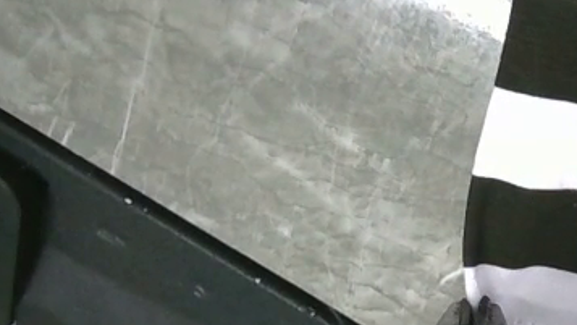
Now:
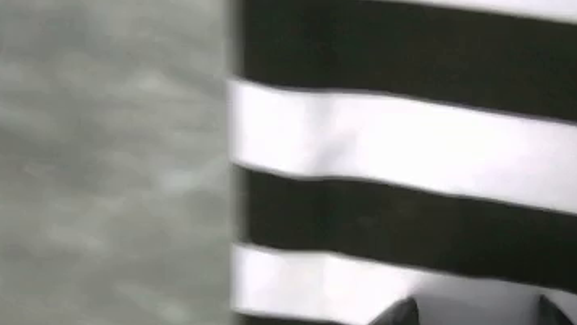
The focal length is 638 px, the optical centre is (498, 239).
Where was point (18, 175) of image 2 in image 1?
out of view
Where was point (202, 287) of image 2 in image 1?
[394, 115]
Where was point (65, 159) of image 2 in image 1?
out of view
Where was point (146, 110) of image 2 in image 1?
out of view
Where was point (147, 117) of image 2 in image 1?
out of view
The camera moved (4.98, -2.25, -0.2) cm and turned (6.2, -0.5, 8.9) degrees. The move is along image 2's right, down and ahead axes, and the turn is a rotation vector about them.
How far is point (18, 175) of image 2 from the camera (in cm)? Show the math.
In image 1: out of view, so can't triangulate
Depth ≈ 16.7 cm
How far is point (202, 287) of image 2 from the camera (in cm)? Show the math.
In image 1: (394, 115)
Lens distortion: small
Without the rotation = (394, 115) rotated by (-6.2, 0.5, -8.9) degrees = (389, 202)
Parallax in x = 389 - 202 = 187 px
Pixels from centre = 389 - 498 = -109 px
Depth = (focal length * move right - pixels from centre * move ahead) / parallax = (638 * 4.98 - (-109) * (-0.2)) / 187 = (3177.24 - 21.8) / 187 = 3155.44 / 187 = 16.9 cm
